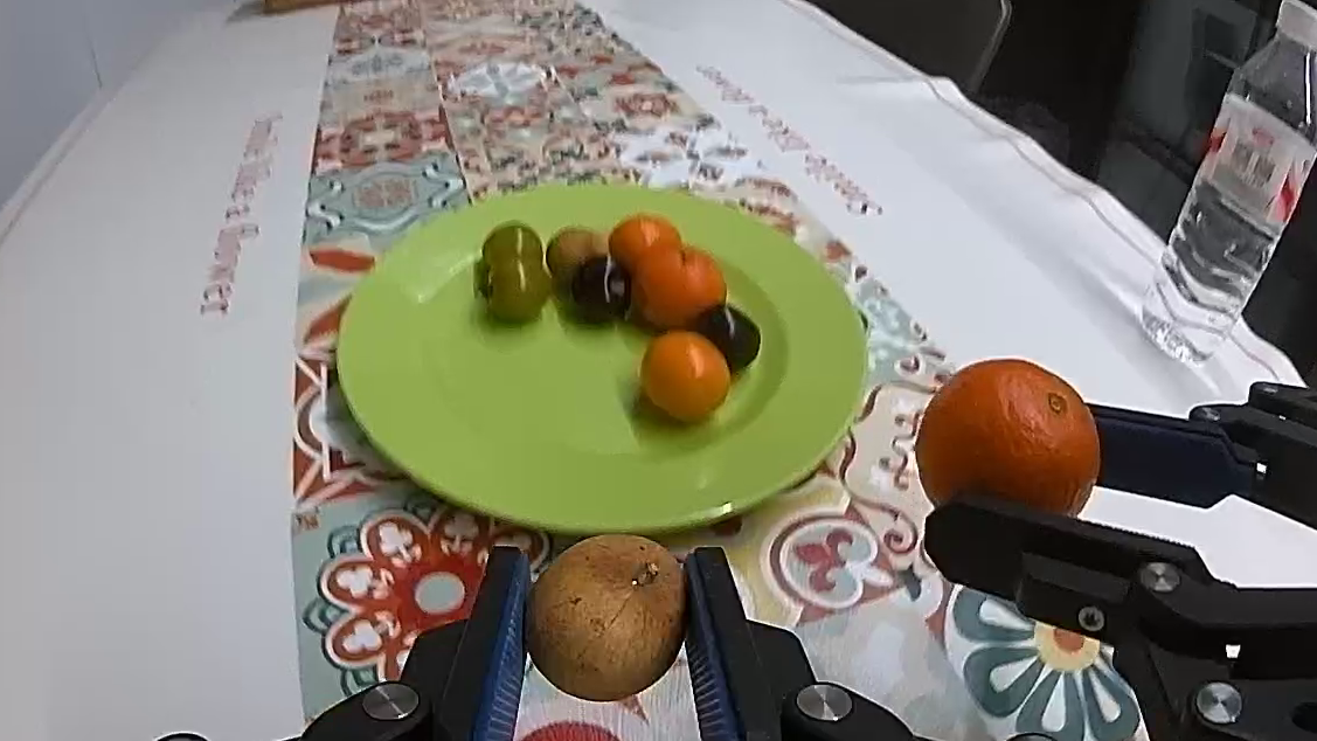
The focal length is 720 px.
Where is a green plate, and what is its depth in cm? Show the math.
Location: (519, 421)
Edges: (338, 358), (864, 358)
Apparent size = 864 − 338 = 526 px
True size ≈ 21.0 cm
Depth = focal length × true size / apparent size = 720 × 21.0 / 526 = 28.7 cm
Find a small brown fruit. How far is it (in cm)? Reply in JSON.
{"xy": [603, 627], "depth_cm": 10.0}
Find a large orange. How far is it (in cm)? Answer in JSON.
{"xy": [1006, 431], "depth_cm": 11.9}
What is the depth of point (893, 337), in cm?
32.4
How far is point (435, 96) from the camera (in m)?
0.531
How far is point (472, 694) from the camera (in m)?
0.080
